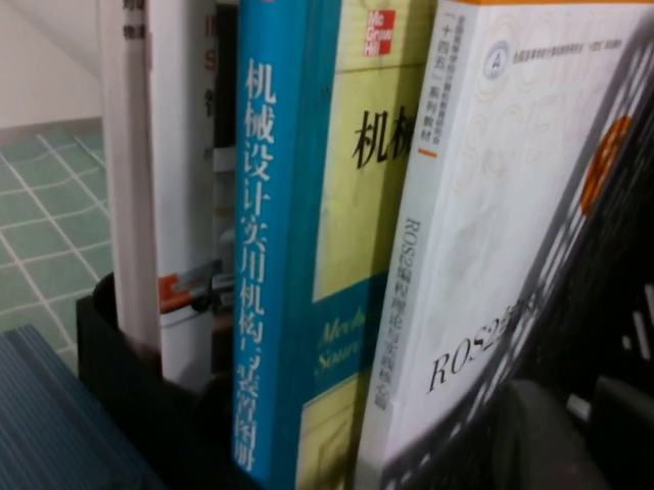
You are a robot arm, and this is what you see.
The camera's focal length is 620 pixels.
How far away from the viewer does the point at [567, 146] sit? 25 cm
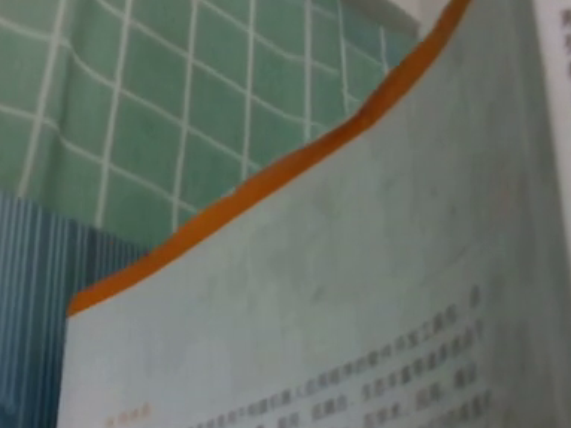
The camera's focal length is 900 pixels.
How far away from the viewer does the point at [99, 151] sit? 44 cm
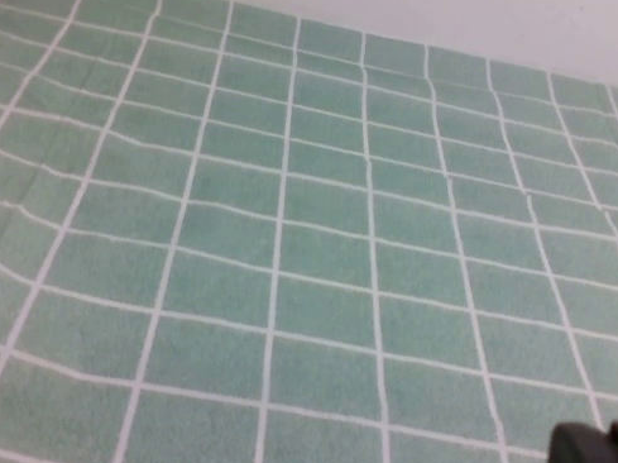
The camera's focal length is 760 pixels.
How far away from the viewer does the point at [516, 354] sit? 35 cm
